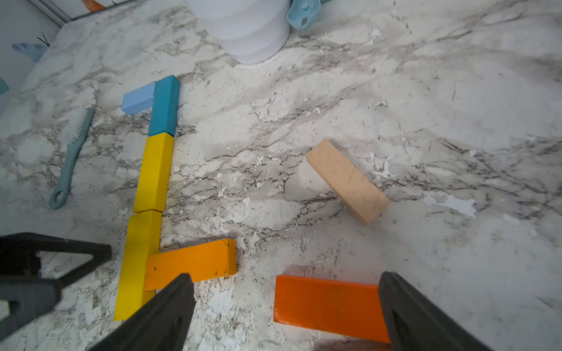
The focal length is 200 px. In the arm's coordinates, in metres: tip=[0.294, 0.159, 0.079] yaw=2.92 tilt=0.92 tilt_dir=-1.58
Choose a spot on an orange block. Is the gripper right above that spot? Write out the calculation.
Orange block: at (332, 306)
Spot straight below the gripper: (303, 280)
Offset right in the picture ≈ 0.019 m
Offset up in the picture ≈ -0.014 m
Picture right, in the arm's axes = (cos(yaw), sin(yaw)) = (cos(2.92), sin(2.92)) = (-0.976, 0.220)
Picture up, in the arm's axes = (-sin(yaw), cos(yaw)) = (-0.220, -0.976)
Move = offset right * picture right + offset up * picture up = 0.019 * (-0.976, 0.220) + (-0.014) * (-0.220, -0.976) = (-0.015, 0.018) m
New position = tip + move = (0.294, 0.159) + (-0.015, 0.018) = (0.279, 0.177) m
Length of the move = sqrt((-0.015)^2 + 0.018^2) = 0.023 m
Lined up (within 0.02 m)? 0.023 >= 0.02, so no
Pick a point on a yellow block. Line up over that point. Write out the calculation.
Yellow block: at (151, 189)
Spot straight below the gripper: (303, 280)
Offset right in the picture ≈ -0.169 m
Offset up in the picture ≈ 0.082 m
Picture right, in the arm's axes = (cos(yaw), sin(yaw)) = (cos(2.92), sin(2.92)) = (-0.976, 0.220)
Picture up, in the arm's axes = (-sin(yaw), cos(yaw)) = (-0.220, -0.976)
Move = offset right * picture right + offset up * picture up = -0.169 * (-0.976, 0.220) + 0.082 * (-0.220, -0.976) = (0.147, -0.117) m
New position = tip + move = (0.294, 0.159) + (0.147, -0.117) = (0.441, 0.042) m
Length of the move = sqrt(0.147^2 + (-0.117)^2) = 0.188 m
Lined up before moving (within 0.02 m)? 0.188 >= 0.02, so no
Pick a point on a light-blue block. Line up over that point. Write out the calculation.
Light-blue block: at (139, 99)
Spot straight below the gripper: (303, 280)
Offset right in the picture ≈ -0.232 m
Offset up in the picture ≈ 0.215 m
Picture right, in the arm's axes = (cos(yaw), sin(yaw)) = (cos(2.92), sin(2.92)) = (-0.976, 0.220)
Picture up, in the arm's axes = (-sin(yaw), cos(yaw)) = (-0.220, -0.976)
Move = offset right * picture right + offset up * picture up = -0.232 * (-0.976, 0.220) + 0.215 * (-0.220, -0.976) = (0.179, -0.261) m
New position = tip + move = (0.294, 0.159) + (0.179, -0.261) = (0.473, -0.102) m
Length of the move = sqrt(0.179^2 + (-0.261)^2) = 0.316 m
Lined up before moving (within 0.02 m)? 0.316 >= 0.02, so no
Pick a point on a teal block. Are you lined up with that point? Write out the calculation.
Teal block: at (166, 89)
Spot straight below the gripper: (303, 280)
Offset right in the picture ≈ -0.183 m
Offset up in the picture ≈ 0.218 m
Picture right, in the arm's axes = (cos(yaw), sin(yaw)) = (cos(2.92), sin(2.92)) = (-0.976, 0.220)
Picture up, in the arm's axes = (-sin(yaw), cos(yaw)) = (-0.220, -0.976)
Move = offset right * picture right + offset up * picture up = -0.183 * (-0.976, 0.220) + 0.218 * (-0.220, -0.976) = (0.131, -0.253) m
New position = tip + move = (0.294, 0.159) + (0.131, -0.253) = (0.425, -0.094) m
Length of the move = sqrt(0.131^2 + (-0.253)^2) = 0.285 m
Lined up (within 0.02 m)? 0.285 >= 0.02, so no
